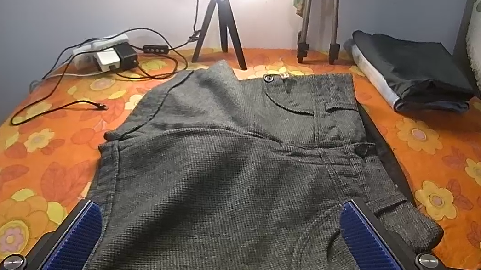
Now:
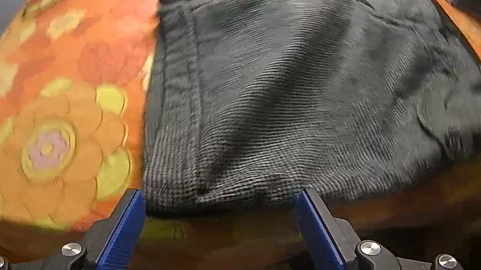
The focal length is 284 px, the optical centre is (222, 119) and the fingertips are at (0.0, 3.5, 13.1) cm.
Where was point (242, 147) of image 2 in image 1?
[121, 264]
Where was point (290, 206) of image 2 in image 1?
out of view
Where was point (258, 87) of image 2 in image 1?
[139, 223]
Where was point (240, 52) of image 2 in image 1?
[142, 191]
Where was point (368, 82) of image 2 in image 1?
[245, 218]
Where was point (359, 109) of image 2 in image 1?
[231, 242]
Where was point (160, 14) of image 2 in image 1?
[100, 150]
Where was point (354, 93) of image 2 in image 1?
[230, 228]
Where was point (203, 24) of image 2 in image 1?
[125, 163]
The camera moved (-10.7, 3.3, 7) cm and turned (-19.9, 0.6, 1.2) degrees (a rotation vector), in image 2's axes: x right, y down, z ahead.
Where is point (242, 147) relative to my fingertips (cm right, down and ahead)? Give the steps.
Match in image 1: (121, 264)
Lens distortion: too large to triangulate
Estimated depth ≈ 18.8 cm
Right of the camera = (x - centre x) × depth / focal length = (242 - 222) × 18.8 / 284 = 1.3 cm
Down from the camera = (y - centre y) × depth / focal length = (147 - 119) × 18.8 / 284 = 1.9 cm
From the fingertips = (right, down, depth) - fingertips = (1.3, 1.9, 18.8) - (0.0, 3.5, 13.1) = (1.3, -1.6, 5.7) cm
Would closing now pinch that exact spot? no
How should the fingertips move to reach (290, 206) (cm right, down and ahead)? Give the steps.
Match in image 1: out of view, so can't triangulate
Estimated depth ≈ 16.3 cm
Right of the camera ≈ 4.1 cm
Down from the camera ≈ 5.3 cm
From the fingertips = (right, down, depth) - fingertips = (4.1, 5.3, 16.3) - (0.0, 3.5, 13.1) = (4.1, 1.8, 3.2) cm
Would closing now pinch that exact spot? no
